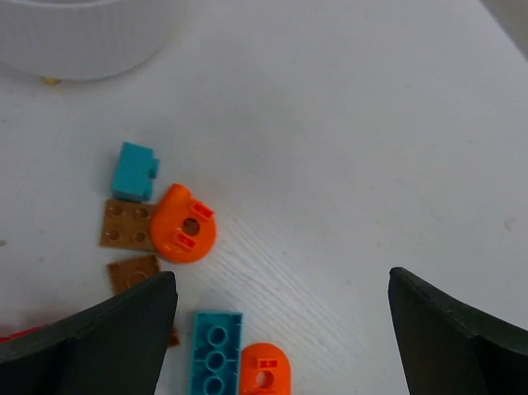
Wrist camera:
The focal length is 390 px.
[INFO] axial distance tip to the round white divided dish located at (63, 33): 12.1 centimetres
[INFO] the teal lego located at (213, 371) ahead of fingertips along the tool axis: 0.9 centimetres
[INFO] required lateral move for the teal lego located at (213, 371): left
[INFO] the round white divided dish side relative to gripper (left/right): left
